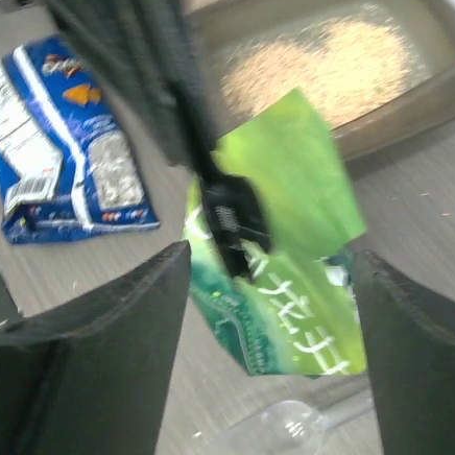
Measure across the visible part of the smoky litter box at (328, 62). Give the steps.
Actual size ≈ 31.0 cm
Opposite edges: (217, 107), (454, 12)
Size in pixels = √((454 − 217)² + (107 − 12)²) = 255 px
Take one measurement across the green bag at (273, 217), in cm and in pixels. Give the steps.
Actual size ≈ 21.2 cm
Opposite edges: (273, 105), (275, 374)
Size in pixels = √((275 − 273)² + (374 − 105)²) = 269 px
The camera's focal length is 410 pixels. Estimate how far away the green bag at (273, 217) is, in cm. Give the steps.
Depth = focal length × actual size / size in pixels = 410 × 21.2 / 269 = 32.3 cm
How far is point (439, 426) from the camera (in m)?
0.073
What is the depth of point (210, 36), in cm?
53.4
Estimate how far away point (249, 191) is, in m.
0.148
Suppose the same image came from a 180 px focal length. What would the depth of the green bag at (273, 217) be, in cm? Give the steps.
Depth = focal length × actual size / size in pixels = 180 × 21.2 / 269 = 14.2 cm
